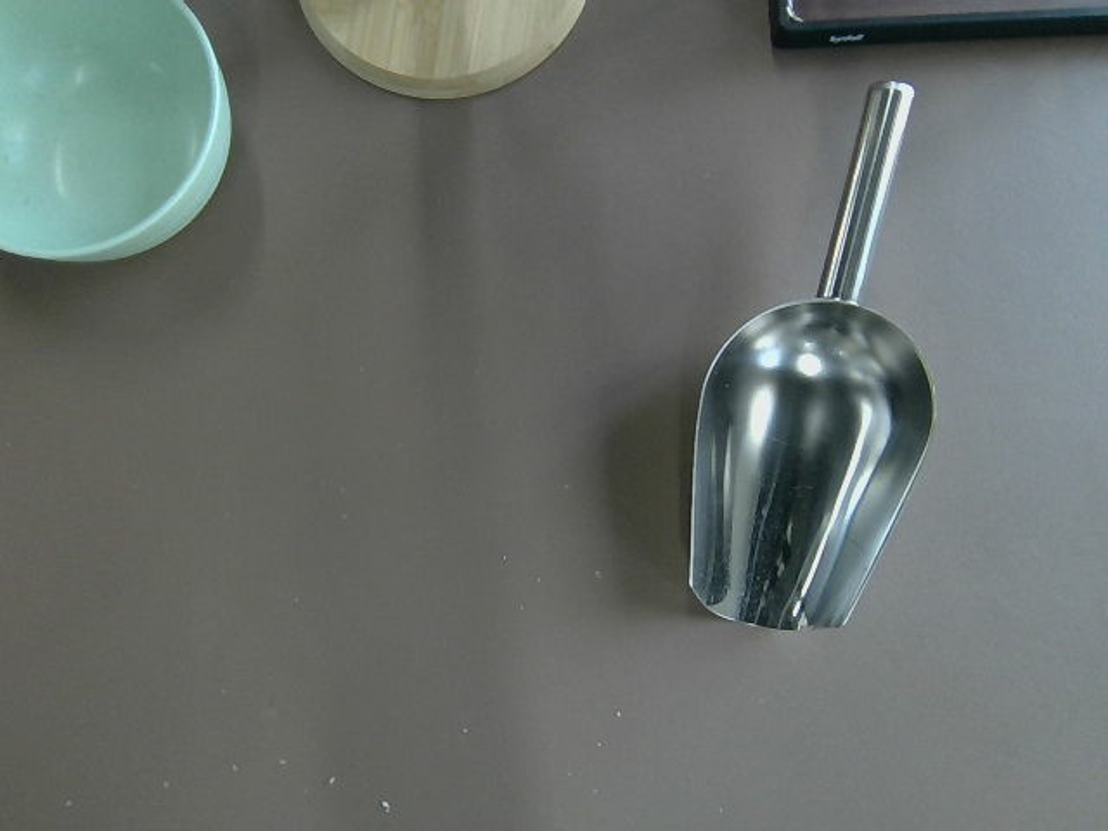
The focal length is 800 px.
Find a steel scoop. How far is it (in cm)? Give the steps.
Position in the image: (804, 468)
Edge pixels: (728, 340), (925, 367)
Span in pixels = √((925 - 728)² + (367 - 340)²) = 199 px
Physical span ≈ 8.1 cm
Distance from the camera = focal length × physical span / span in pixels = 800 × 8.1 / 199 = 32.6 cm
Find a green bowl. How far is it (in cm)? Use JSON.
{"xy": [85, 120], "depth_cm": 38.8}
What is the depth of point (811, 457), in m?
0.353
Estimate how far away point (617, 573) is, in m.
0.370
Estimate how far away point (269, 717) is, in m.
0.368
